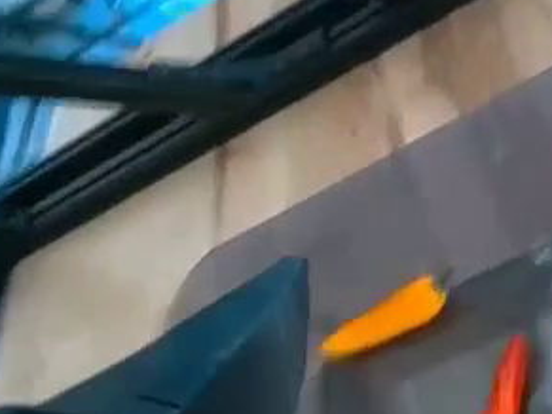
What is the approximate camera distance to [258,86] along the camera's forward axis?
0.380 meters

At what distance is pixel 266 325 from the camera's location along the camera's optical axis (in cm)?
8.5

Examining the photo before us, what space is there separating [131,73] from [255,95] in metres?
0.071

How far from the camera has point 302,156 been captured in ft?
1.195

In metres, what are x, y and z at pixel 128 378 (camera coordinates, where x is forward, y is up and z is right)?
(0.070, -0.018, -0.015)

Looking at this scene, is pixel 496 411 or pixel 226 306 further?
pixel 496 411

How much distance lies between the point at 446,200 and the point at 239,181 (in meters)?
0.150

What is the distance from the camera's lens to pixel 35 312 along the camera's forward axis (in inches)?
17.65

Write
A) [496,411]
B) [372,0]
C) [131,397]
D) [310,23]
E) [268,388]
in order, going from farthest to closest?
[310,23] → [372,0] → [496,411] → [268,388] → [131,397]

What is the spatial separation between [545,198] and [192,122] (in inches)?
9.62

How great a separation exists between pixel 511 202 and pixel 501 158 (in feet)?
0.063

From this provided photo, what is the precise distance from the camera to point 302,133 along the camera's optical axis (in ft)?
1.226

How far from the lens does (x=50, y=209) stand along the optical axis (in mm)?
474

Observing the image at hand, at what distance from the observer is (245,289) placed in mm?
95

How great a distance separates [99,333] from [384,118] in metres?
0.209

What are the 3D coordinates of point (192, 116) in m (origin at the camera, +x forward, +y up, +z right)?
(0.409, 0.058, -0.050)

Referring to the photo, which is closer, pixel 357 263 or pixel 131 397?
pixel 131 397

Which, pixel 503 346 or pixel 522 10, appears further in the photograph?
pixel 522 10

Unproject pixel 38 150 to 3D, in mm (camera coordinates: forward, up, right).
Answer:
(519, 44, -177)

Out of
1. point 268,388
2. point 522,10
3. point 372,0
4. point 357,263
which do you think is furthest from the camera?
point 372,0

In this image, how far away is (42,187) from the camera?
490 millimetres

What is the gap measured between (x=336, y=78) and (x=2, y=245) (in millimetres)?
268

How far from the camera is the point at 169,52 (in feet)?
1.739
